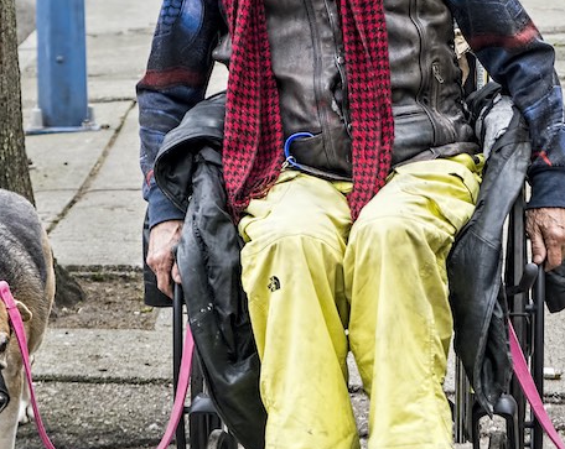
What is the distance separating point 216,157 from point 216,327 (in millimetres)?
431

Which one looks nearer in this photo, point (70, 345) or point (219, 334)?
point (219, 334)

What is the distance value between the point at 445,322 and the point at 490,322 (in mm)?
95

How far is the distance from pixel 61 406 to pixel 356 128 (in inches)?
54.6

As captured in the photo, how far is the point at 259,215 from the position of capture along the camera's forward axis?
3.58 m

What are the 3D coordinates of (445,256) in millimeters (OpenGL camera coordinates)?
(352, -70, -3493)

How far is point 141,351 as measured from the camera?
197 inches

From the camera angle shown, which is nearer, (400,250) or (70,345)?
(400,250)

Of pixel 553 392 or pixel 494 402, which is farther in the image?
pixel 553 392

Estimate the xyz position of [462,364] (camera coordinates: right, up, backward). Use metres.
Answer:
(0.39, -0.31, -3.53)

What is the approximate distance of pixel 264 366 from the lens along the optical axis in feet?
11.3

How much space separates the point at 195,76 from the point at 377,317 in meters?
0.82

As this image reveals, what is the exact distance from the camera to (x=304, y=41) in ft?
12.3

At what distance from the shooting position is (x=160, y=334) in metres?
5.18

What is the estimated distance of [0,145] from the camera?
17.2 feet

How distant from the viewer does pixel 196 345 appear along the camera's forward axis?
3480 mm

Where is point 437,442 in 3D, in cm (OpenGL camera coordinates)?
(32, -46, -339)

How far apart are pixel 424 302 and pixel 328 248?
0.23 meters

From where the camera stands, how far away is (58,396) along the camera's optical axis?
4634 millimetres

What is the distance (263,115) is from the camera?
3727mm

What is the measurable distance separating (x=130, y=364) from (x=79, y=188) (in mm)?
2514
